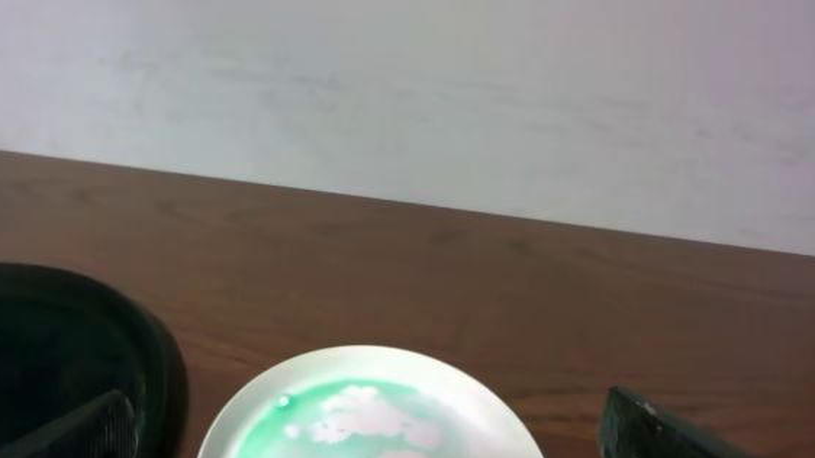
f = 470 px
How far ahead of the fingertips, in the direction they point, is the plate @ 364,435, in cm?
14.1 centimetres.
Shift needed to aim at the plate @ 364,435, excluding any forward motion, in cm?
Right by 0.3 centimetres / down by 14.3 centimetres.
